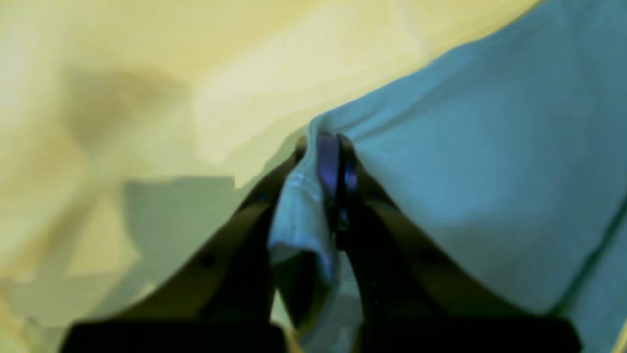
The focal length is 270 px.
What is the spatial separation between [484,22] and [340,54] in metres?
0.11

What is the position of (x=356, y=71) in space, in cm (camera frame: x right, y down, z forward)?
(2.1, -6.0, 14.9)

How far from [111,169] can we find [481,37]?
223mm

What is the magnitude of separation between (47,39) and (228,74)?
0.07 m

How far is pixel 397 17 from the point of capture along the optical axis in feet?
0.52

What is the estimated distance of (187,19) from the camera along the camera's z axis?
12.0 cm

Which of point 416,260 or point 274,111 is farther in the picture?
point 274,111

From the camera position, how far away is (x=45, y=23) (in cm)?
9.9

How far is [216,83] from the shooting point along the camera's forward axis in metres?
0.13

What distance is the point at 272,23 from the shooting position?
13.4 centimetres

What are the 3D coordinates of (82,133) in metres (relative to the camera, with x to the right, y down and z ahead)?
(-0.097, -0.019, 0.108)

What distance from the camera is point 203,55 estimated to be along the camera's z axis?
0.12 metres

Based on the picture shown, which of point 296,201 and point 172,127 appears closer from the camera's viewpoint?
point 296,201

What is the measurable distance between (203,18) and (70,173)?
3.47 inches

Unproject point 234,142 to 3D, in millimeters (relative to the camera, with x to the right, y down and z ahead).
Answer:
(-40, -18, 127)

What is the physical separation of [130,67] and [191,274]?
101 mm

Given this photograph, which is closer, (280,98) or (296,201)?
(296,201)

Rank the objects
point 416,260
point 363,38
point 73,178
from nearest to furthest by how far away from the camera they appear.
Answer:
point 416,260 → point 73,178 → point 363,38

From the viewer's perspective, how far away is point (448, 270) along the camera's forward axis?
0.204ft

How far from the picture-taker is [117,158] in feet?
0.38

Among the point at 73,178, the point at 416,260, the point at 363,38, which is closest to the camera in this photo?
the point at 416,260

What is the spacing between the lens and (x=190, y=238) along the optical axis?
0.12m

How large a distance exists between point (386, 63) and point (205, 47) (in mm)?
98
